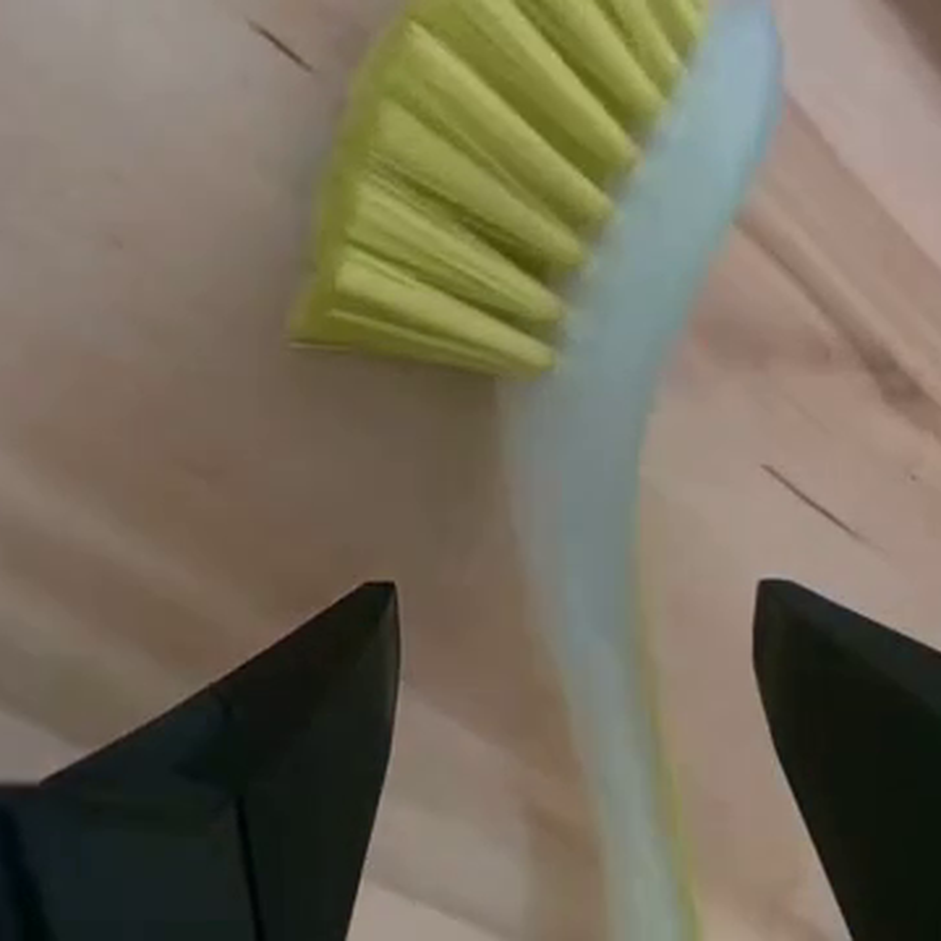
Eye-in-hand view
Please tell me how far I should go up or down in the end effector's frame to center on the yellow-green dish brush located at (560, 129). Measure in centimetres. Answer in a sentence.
In the eye-in-hand camera, the up/down gap between the gripper's aim and the yellow-green dish brush located at (560, 129) is 6.0 cm up.

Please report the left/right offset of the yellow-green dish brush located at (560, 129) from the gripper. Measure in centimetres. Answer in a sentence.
Compared with the fingertips, the yellow-green dish brush located at (560, 129) sits off to the side by 0.4 cm left.

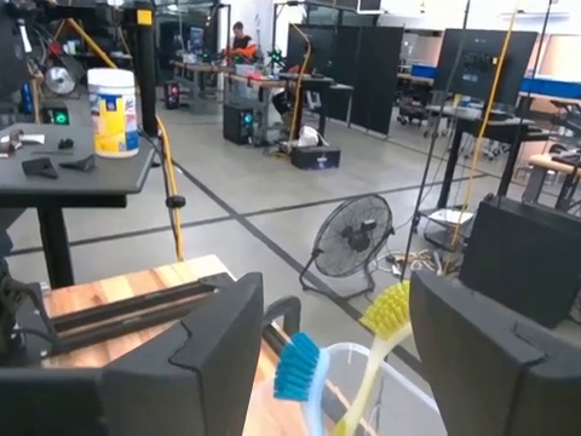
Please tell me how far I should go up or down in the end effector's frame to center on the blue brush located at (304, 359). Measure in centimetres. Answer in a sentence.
In the eye-in-hand camera, the up/down gap between the gripper's aim and the blue brush located at (304, 359) is 20.9 cm down.

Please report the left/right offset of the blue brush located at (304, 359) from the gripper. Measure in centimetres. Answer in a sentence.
Compared with the fingertips, the blue brush located at (304, 359) sits off to the side by 0.9 cm left.

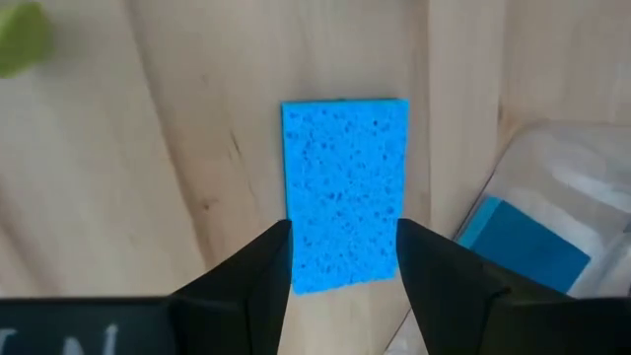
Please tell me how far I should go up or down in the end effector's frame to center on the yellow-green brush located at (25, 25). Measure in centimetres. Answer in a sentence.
In the eye-in-hand camera, the up/down gap between the gripper's aim and the yellow-green brush located at (25, 25) is 7.0 cm up.

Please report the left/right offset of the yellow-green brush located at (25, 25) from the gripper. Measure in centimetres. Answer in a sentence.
Compared with the fingertips, the yellow-green brush located at (25, 25) sits off to the side by 12.4 cm left.

